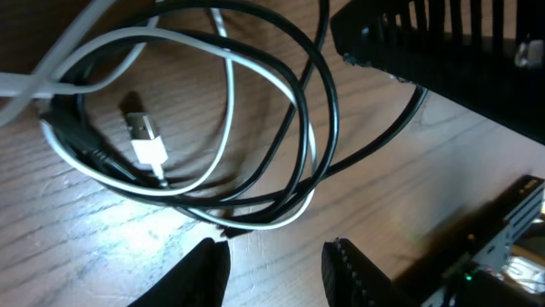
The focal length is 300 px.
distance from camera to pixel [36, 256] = 14.1 cm.
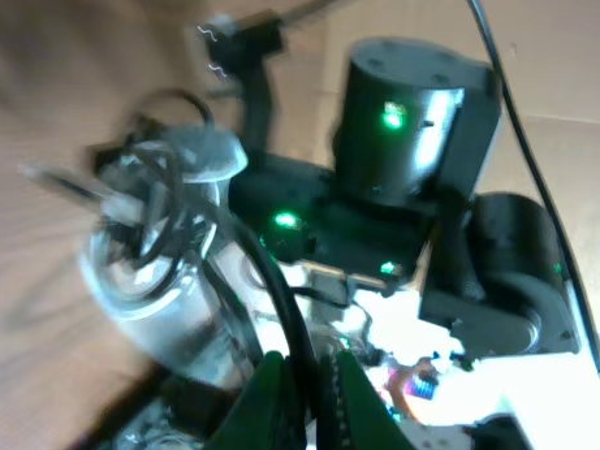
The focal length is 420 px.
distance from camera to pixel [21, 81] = 28.8 cm.
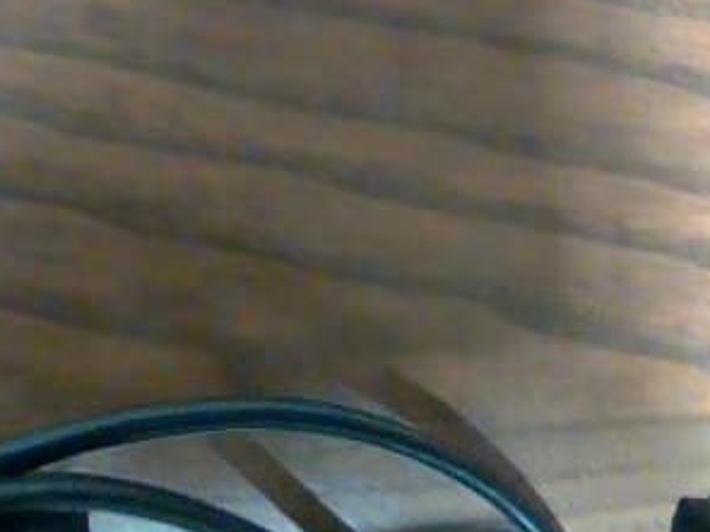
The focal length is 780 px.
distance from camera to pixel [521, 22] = 12.8 cm.
